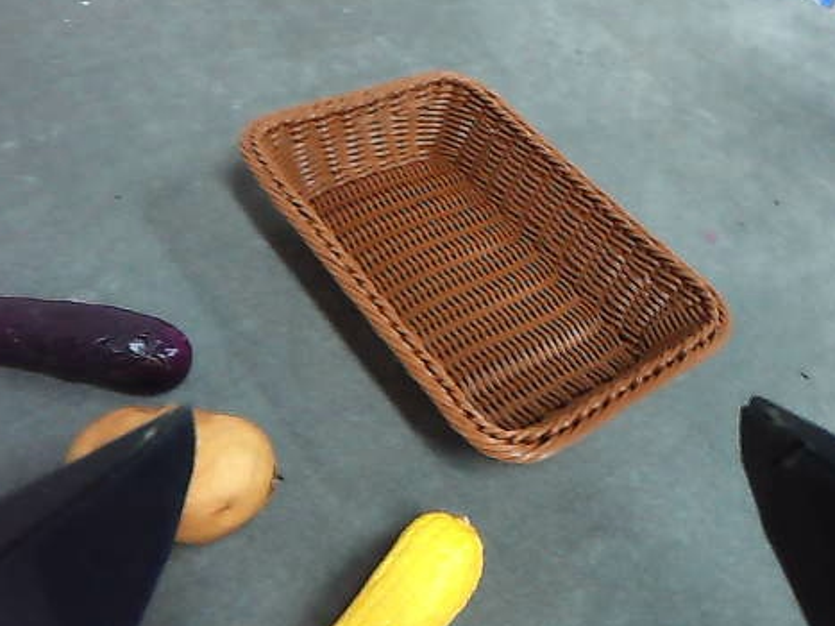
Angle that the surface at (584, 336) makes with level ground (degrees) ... 4
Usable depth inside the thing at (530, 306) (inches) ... 2.2
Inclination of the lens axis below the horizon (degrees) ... 48
